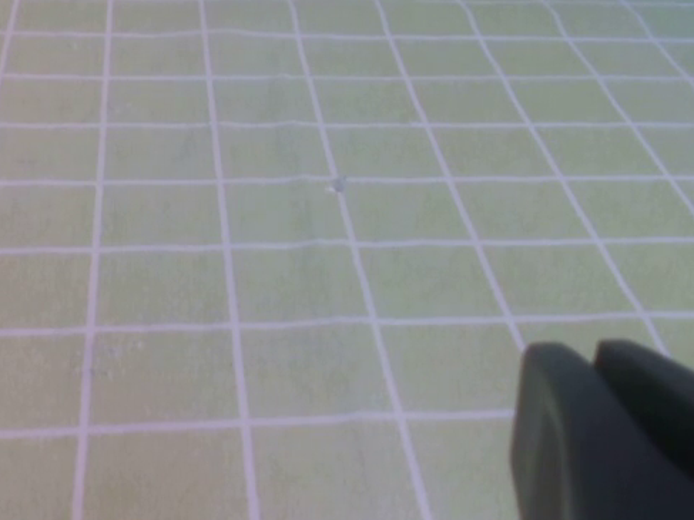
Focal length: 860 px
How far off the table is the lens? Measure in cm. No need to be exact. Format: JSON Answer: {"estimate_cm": 23}
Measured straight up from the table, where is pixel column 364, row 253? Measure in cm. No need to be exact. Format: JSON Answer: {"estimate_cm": 0}
